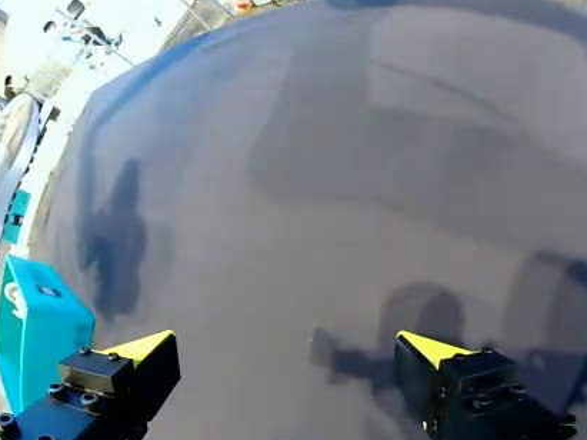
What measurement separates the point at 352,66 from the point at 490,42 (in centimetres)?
19.4

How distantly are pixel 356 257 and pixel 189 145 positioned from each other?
32.0cm

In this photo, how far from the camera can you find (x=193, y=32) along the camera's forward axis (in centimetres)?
230.1

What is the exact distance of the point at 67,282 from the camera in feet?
1.737

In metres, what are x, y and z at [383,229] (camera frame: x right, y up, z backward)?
(0.084, -0.009, -0.273)

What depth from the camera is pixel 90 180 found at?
60.7 cm

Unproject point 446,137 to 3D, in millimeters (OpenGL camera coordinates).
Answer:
(155, 83, -271)

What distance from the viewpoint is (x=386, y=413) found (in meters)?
0.215

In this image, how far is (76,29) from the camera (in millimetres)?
2416

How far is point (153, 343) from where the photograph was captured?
0.088m

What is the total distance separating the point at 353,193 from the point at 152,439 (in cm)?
42.4

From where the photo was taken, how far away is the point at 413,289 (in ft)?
0.800

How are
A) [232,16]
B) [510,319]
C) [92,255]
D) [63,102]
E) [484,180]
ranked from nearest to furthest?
1. [510,319]
2. [484,180]
3. [92,255]
4. [232,16]
5. [63,102]

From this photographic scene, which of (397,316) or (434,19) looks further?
(434,19)

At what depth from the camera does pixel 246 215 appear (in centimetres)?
35.0

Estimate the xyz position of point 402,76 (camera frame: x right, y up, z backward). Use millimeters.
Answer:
(130, 171, -315)

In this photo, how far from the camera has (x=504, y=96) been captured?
251 mm

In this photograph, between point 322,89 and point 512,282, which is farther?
point 322,89

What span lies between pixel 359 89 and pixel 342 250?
19.7 centimetres

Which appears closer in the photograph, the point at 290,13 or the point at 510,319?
the point at 510,319

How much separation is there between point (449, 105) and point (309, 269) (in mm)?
231

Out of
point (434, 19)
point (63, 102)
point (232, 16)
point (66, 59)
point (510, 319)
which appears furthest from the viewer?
point (63, 102)

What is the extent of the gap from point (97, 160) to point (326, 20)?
1.977ft
